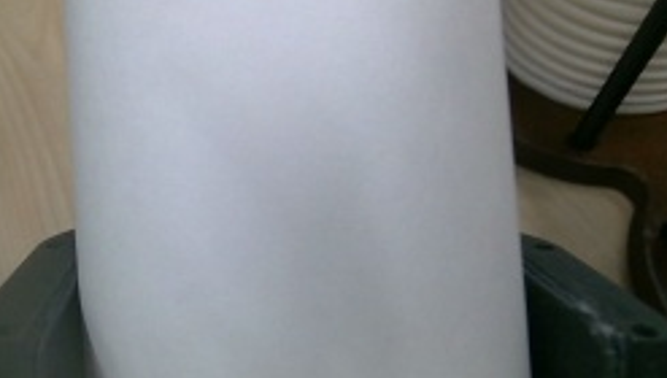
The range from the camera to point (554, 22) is 0.186 metres.
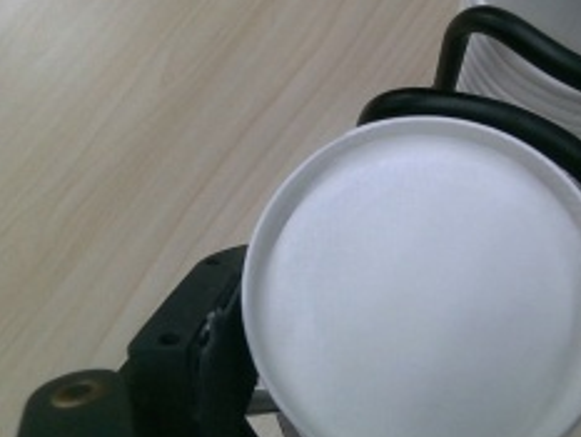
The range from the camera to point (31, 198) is 0.263 metres.
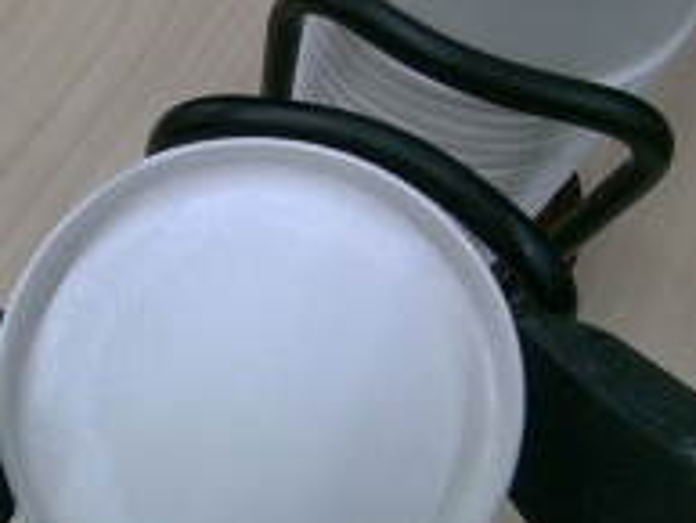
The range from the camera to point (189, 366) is 0.079 metres.
